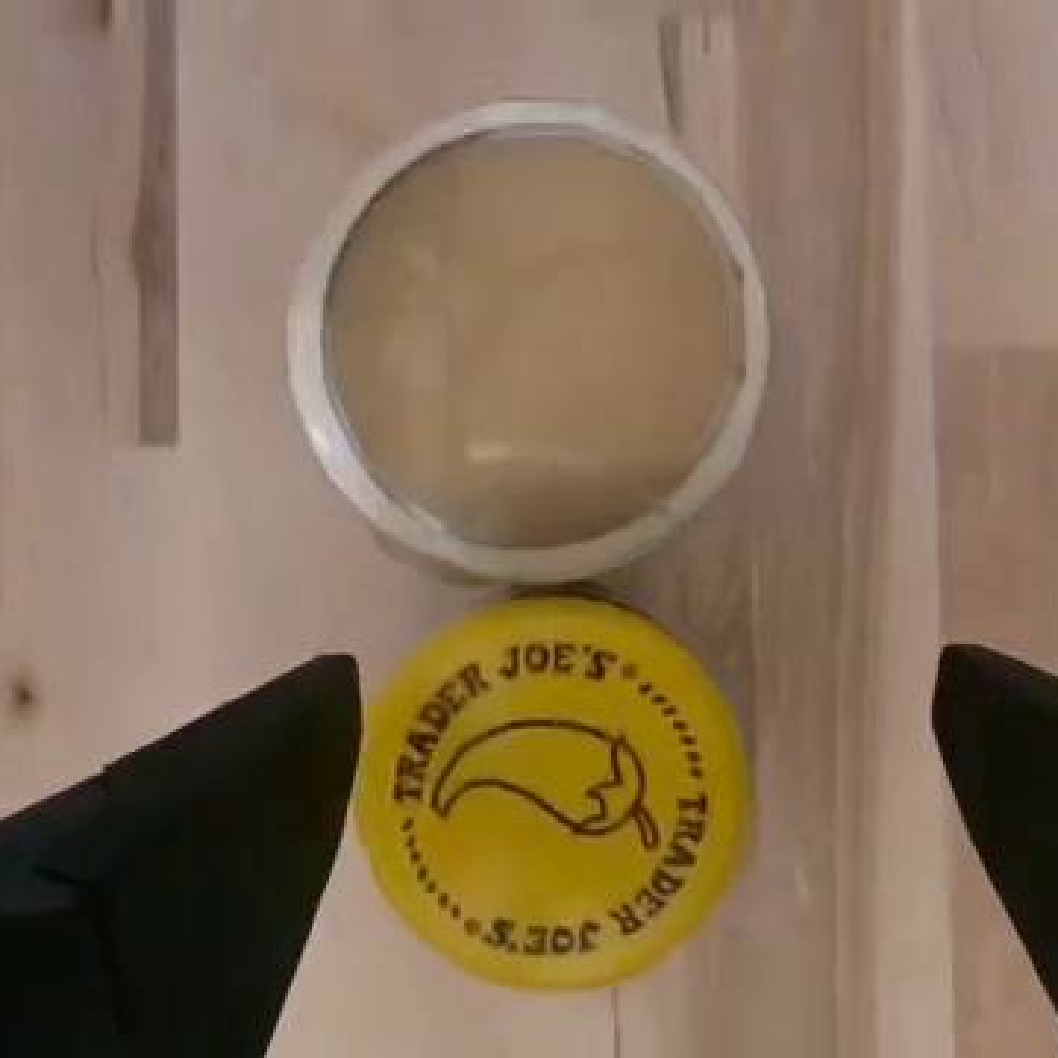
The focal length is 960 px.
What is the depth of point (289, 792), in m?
0.09
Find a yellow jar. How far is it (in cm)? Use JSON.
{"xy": [551, 786], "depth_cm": 11.2}
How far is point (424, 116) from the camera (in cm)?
22.6
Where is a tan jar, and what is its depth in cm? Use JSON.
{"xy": [533, 330], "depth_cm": 11.5}
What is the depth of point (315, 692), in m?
0.10
